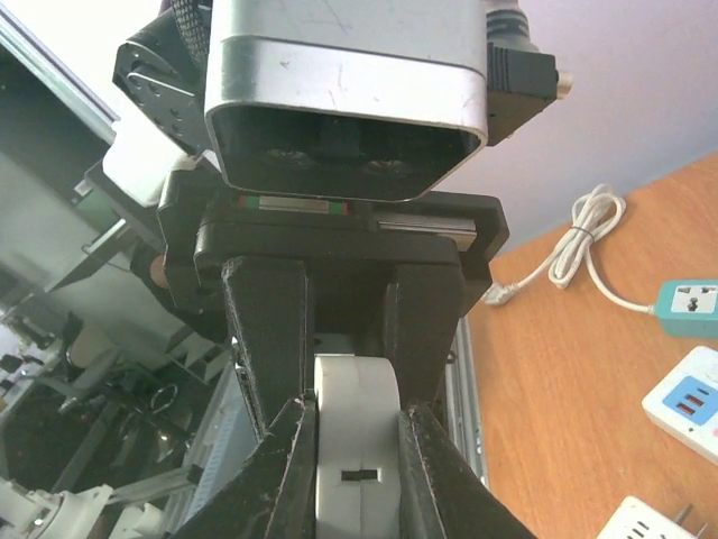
Kindly provide the distance between point [39, 326] and point [714, 400]. In mm, please. Digits only. Answer: 2933
Is point [122, 212] more remote from the camera than point [650, 224]? Return a boolean. Answer: False
Say which is nearer to the lens: point [714, 400] or point [39, 326]. Answer: point [714, 400]
In terms of distance to the camera, which is greater: point [476, 259] or point [116, 364]? Answer: point [116, 364]
So is point [211, 383] further from the camera than 1400 millimetres, would you say? Return a boolean. Answer: True
Determine the distance from point [211, 383] to point [116, 364]. In mm, please. Digits only. Answer: 594
